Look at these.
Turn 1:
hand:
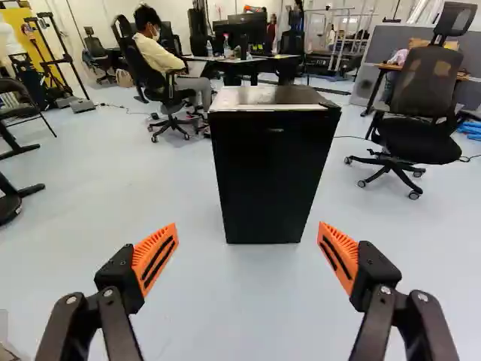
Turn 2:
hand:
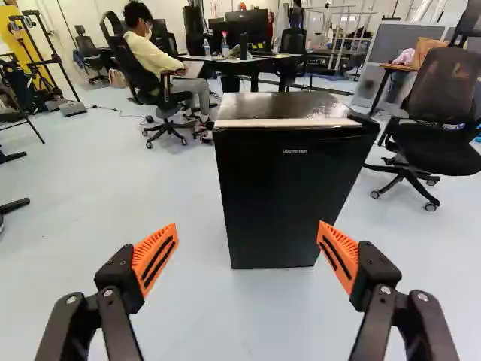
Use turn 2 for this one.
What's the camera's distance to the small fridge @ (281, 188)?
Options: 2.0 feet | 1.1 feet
2.0 feet
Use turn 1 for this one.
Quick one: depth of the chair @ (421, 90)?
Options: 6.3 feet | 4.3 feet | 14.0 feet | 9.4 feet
4.3 feet
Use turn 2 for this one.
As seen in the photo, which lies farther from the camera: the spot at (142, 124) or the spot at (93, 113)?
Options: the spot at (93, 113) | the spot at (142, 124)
the spot at (93, 113)
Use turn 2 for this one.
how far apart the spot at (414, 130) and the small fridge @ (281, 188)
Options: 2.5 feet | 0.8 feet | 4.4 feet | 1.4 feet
4.4 feet
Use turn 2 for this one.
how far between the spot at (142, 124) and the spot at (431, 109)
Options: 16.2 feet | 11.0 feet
11.0 feet
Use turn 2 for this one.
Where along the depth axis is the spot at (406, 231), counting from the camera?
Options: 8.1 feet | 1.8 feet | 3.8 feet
3.8 feet
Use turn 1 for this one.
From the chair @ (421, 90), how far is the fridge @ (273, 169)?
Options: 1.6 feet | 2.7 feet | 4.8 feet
4.8 feet
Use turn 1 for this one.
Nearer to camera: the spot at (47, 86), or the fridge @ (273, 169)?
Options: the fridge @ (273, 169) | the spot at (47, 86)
the fridge @ (273, 169)
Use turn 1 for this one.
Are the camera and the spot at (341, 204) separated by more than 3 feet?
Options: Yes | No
Yes
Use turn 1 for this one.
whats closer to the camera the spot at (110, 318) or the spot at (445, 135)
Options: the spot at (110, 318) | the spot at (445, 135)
the spot at (110, 318)
